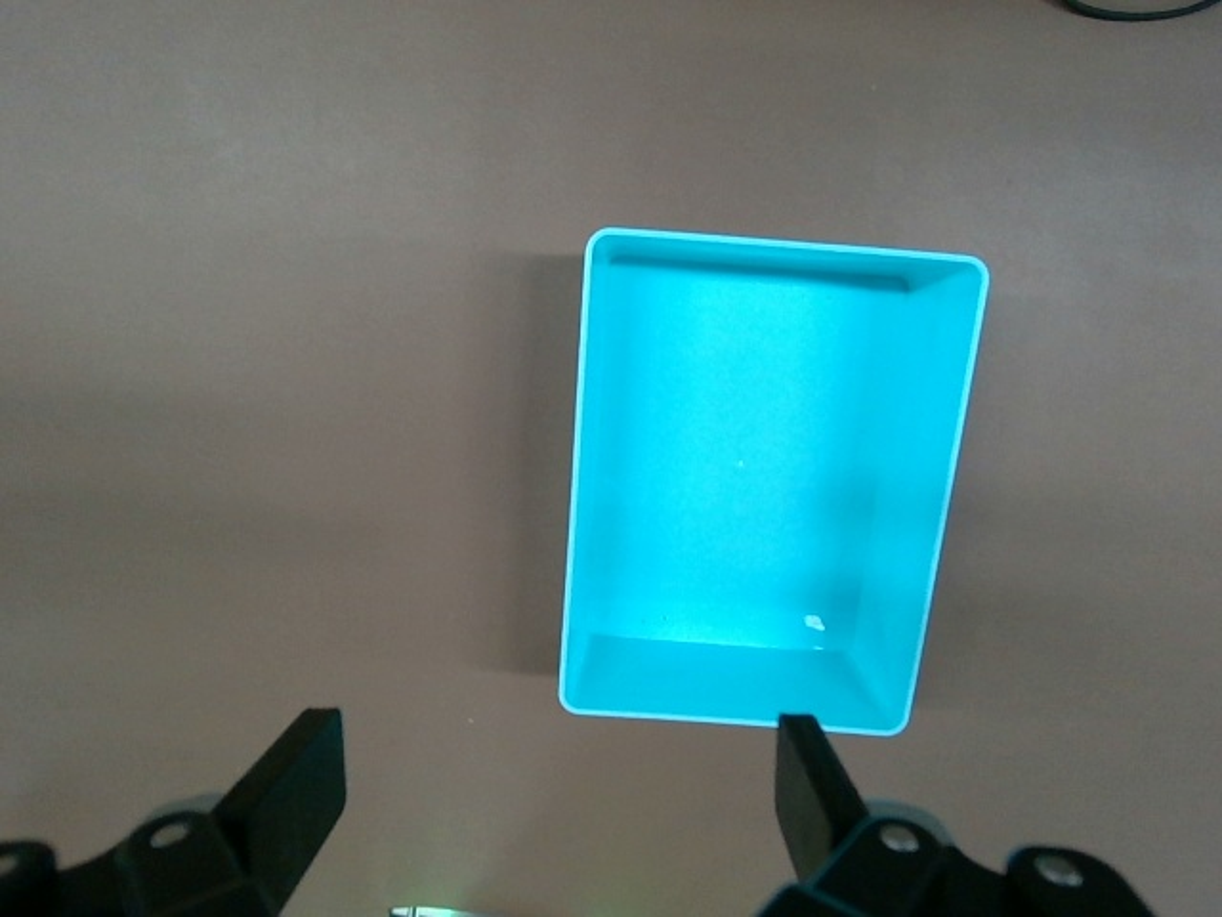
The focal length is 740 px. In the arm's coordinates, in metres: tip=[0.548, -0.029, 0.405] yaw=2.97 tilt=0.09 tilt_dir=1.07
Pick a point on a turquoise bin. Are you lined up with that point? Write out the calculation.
Turquoise bin: at (774, 386)
Where the gripper would land: (611, 432)
Gap right in the picture ≈ 0.123 m
Gap up in the picture ≈ 0.034 m
Picture right, in the arm's axes = (cos(yaw), sin(yaw)) = (cos(2.97), sin(2.97)) = (-0.985, 0.171)
Picture up, in the arm's axes = (-sin(yaw), cos(yaw)) = (-0.171, -0.985)
Move = gap right × picture right + gap up × picture up = 0.123 × (-0.985, 0.171) + 0.034 × (-0.171, -0.985) = (-0.127, -0.012) m
Goal = tip + move = (0.548, -0.029) + (-0.127, -0.012) = (0.421, -0.041) m
Length of the move = √((-0.127)² + (-0.012)²) = 0.128 m
Lined up (within 0.02 m)? 0.128 ≥ 0.02, so no
